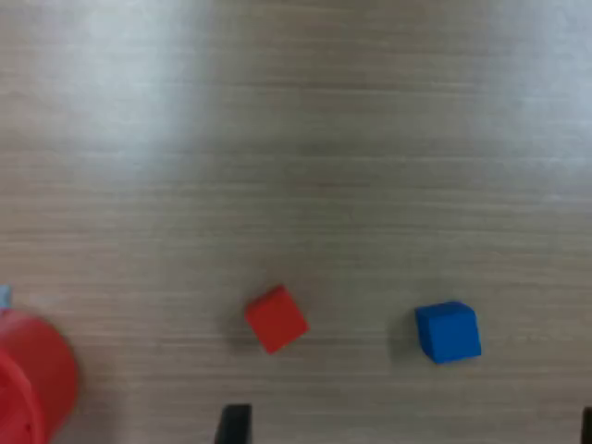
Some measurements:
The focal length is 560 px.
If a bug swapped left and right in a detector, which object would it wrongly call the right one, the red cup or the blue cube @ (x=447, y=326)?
The red cup.

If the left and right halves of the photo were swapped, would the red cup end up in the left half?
No.

